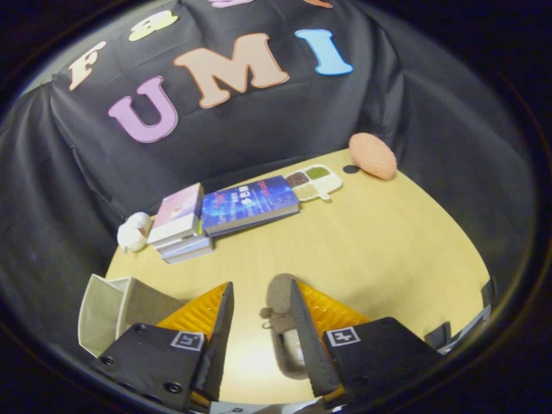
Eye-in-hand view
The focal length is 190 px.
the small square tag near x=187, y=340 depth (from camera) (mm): 55
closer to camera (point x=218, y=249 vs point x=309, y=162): point x=218, y=249
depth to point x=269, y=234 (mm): 466
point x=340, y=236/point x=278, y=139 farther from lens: point x=278, y=139
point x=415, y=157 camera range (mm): 657
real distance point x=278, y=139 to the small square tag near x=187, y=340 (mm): 764
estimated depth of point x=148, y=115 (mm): 543
